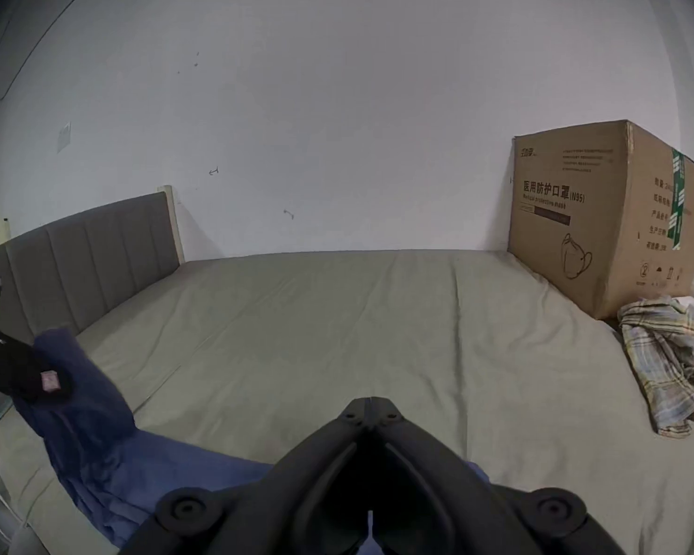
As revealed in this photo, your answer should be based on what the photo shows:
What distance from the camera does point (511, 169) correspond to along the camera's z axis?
0.884 m

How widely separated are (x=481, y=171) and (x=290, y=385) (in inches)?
39.37

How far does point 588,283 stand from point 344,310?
64.0 centimetres

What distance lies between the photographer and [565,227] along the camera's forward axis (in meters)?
0.594

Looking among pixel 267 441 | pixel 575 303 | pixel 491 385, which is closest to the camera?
pixel 267 441

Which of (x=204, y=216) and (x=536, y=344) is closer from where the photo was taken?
(x=536, y=344)

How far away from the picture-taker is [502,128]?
0.827 meters

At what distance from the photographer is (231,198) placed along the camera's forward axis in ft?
3.450

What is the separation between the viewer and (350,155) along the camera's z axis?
0.950 metres

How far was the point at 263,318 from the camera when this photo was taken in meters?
0.582

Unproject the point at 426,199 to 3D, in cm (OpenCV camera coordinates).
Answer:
(30.6, -30.8, 97.9)

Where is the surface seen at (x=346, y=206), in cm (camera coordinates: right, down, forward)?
(-0.5, -27.9, 102.4)

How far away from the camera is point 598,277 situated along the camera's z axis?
45.7 cm

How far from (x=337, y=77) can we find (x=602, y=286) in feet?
3.596

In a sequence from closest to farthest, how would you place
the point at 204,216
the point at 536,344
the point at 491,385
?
the point at 491,385 < the point at 536,344 < the point at 204,216

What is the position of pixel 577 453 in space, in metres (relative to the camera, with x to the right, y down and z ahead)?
(0.281, 0.216, 0.192)

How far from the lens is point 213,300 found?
2.295 feet

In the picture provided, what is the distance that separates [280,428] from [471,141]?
42.41 inches

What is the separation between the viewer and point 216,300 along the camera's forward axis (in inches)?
27.23

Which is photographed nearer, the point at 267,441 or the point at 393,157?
the point at 267,441

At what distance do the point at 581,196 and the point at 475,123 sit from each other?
20.39 inches

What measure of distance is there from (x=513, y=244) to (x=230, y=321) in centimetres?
105.4
